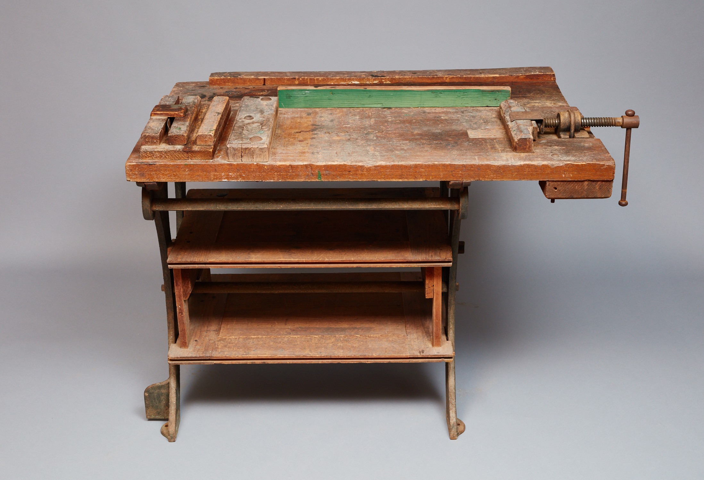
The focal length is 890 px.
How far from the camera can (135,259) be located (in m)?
5.15

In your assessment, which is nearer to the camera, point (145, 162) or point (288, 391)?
point (145, 162)

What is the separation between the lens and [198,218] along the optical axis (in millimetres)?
3818

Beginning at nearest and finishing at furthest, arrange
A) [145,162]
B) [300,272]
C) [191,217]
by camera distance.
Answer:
[145,162] < [191,217] < [300,272]

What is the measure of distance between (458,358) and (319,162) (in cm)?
160

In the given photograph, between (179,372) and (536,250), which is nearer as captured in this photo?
(179,372)

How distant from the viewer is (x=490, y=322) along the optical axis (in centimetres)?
463

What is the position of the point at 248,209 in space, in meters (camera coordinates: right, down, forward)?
(-0.39, -0.12, 3.37)

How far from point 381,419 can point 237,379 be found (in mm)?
749

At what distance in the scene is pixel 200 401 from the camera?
406cm

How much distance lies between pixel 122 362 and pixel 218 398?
0.57 metres

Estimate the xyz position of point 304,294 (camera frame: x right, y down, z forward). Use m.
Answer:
(-0.22, 0.26, 4.20)

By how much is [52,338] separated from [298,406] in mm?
1371

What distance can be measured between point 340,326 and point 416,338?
0.34m

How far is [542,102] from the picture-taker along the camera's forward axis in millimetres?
3764

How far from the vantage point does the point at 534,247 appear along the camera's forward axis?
204 inches

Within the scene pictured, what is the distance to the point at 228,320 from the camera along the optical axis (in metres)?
3.97

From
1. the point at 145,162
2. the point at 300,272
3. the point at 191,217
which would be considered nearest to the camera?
the point at 145,162

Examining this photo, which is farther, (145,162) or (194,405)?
(194,405)

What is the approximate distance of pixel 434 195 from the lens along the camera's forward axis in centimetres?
381

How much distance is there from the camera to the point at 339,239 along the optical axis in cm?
365

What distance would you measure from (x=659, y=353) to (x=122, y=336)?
8.76ft

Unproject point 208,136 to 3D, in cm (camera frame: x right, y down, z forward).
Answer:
(-52, -38, 323)
